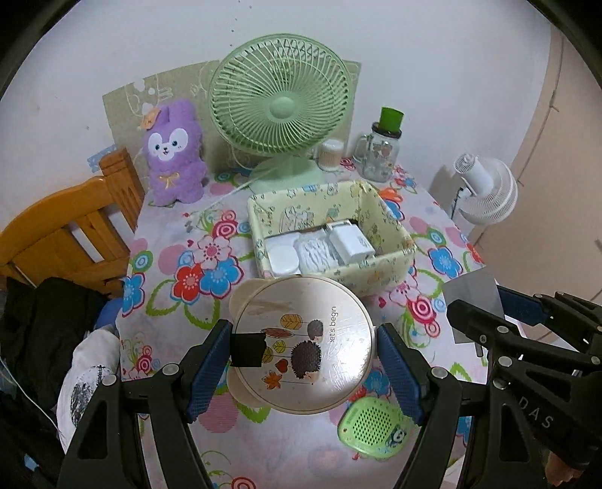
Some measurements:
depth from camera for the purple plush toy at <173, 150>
35.8 centimetres
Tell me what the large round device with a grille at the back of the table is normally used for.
Blowing air to cool people
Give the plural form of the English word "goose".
Geese
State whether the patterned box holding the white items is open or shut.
Open
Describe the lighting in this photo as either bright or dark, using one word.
Bright
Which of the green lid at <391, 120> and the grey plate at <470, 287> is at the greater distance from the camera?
the green lid
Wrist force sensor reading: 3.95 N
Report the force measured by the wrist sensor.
3.95 N
